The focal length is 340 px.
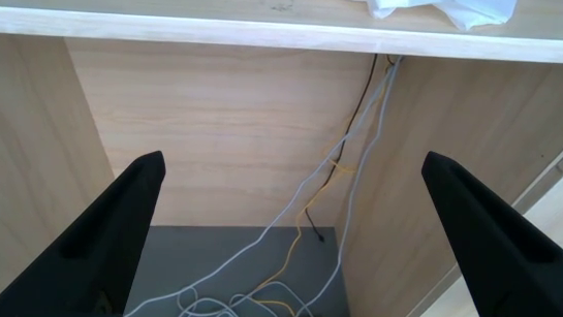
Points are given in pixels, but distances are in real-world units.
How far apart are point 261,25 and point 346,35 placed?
0.214ft

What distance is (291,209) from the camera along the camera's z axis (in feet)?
3.822

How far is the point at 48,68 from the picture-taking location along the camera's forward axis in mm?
685

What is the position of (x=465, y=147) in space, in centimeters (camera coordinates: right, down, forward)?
(29.4, -1.7, 55.5)

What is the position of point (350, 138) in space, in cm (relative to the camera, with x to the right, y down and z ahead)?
(19.1, -5.1, 95.8)

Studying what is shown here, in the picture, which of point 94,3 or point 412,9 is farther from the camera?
point 412,9

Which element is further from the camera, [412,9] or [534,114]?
[534,114]

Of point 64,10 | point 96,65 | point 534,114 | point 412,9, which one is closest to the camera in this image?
point 64,10

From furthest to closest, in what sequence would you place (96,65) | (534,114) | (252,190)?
(252,190), (96,65), (534,114)

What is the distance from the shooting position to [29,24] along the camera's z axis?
0.817 ft

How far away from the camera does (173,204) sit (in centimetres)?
112.4

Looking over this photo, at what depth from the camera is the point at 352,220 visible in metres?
1.045

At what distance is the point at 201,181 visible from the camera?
1.054 metres

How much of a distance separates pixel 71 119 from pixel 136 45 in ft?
0.748

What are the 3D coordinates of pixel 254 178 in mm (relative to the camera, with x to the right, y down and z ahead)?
(-85, 66, 1058)

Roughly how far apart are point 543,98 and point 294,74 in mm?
508

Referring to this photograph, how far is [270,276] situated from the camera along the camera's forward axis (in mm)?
1097

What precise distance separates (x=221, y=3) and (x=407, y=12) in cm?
14.4

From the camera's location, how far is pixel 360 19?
0.866 ft

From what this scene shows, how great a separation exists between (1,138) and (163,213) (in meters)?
0.634

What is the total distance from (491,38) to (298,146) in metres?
0.717

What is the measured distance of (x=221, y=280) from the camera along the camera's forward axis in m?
1.071

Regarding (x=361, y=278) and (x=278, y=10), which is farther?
(x=361, y=278)
